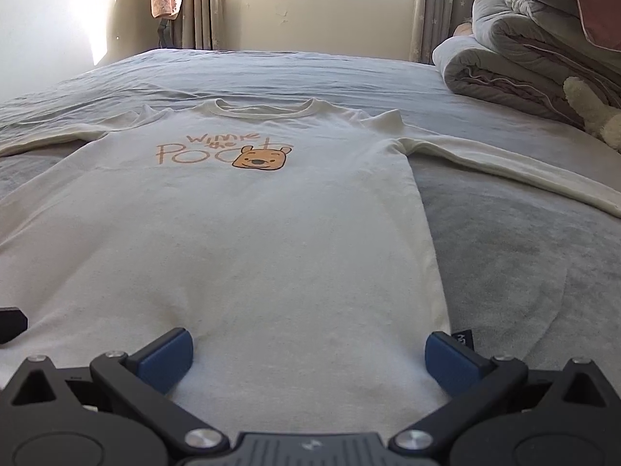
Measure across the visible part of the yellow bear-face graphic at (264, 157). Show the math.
Actual span ~ 4.5 cm
Opposite edges: (237, 157), (286, 158)
Span in the image = sqrt((286 - 237)**2 + (158 - 157)**2) = 49 px
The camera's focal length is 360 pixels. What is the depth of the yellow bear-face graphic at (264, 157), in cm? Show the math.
Distance = focal length * actual span / span in the image = 360 * 4.5 / 49 = 33.1 cm
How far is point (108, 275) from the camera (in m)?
0.17
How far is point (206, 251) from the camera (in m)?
0.20
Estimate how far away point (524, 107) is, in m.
0.69
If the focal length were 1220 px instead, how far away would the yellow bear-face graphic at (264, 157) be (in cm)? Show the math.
Distance = focal length * actual span / span in the image = 1220 * 4.5 / 49 = 112.0 cm
